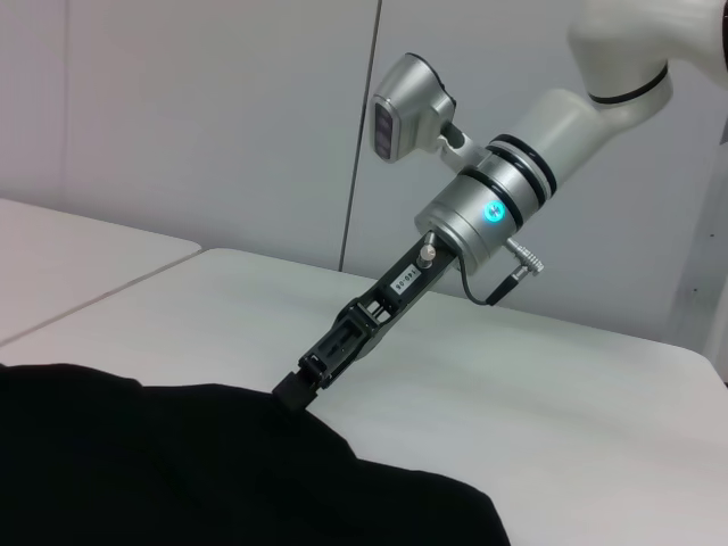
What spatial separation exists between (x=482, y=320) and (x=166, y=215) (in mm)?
411

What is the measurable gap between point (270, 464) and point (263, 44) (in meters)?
0.535

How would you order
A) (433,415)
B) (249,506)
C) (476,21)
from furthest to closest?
(476,21) → (433,415) → (249,506)

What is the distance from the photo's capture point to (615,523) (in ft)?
1.338

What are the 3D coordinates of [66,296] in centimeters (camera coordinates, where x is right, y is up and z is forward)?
(-25.6, -1.8, 61.8)

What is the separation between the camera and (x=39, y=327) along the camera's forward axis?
551 millimetres

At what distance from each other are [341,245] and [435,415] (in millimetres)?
359

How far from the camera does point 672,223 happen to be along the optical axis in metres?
0.740

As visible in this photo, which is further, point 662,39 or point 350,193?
point 350,193

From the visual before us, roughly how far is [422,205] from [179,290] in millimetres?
291

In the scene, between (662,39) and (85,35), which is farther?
(85,35)

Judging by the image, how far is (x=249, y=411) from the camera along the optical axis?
1.454 feet

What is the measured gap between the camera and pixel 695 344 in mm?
784

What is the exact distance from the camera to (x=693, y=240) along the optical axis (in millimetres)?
754

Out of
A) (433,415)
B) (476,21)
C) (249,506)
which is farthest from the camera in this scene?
(476,21)

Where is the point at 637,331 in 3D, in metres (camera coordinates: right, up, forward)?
(0.311, -0.061, 0.772)

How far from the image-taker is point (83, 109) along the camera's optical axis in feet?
2.769

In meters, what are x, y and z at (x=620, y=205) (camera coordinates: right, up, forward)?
(0.282, 0.076, 0.746)

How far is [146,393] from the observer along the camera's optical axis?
450 millimetres

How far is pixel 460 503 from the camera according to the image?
372mm

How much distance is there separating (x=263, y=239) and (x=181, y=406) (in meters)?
0.425

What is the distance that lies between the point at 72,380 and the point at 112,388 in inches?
1.07

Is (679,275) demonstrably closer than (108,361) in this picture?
No
